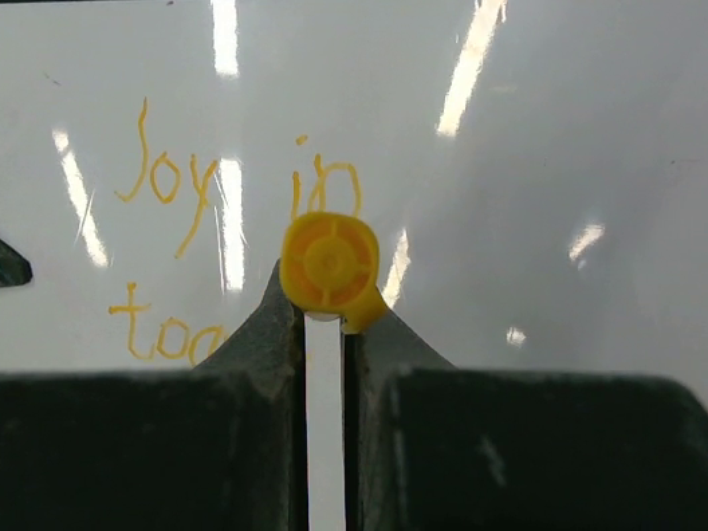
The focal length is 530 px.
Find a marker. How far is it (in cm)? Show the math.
Location: (330, 267)
Edge pixels: (282, 277), (378, 266)
Apparent size = sqrt((378 - 282)^2 + (277 - 266)^2) = 97 px
Real size: about 1.3 cm
Depth = focal length * real size / apparent size = 530 * 1.3 / 97 = 7.1 cm
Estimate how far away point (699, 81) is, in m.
0.18
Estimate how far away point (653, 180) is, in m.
0.19
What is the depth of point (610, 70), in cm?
19.0
